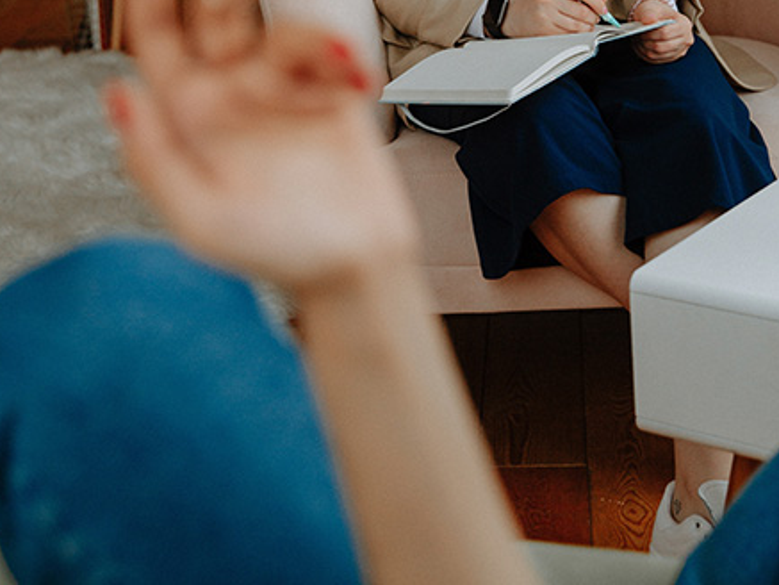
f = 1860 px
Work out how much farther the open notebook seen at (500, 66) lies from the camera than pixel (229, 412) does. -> 0.8 m
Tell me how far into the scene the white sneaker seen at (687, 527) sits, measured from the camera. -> 1.8 m
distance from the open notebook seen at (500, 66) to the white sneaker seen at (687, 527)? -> 0.5 m
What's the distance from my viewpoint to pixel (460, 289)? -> 2.0 m
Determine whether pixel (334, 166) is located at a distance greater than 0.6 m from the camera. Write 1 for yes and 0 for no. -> 1
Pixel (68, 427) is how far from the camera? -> 1.0 m
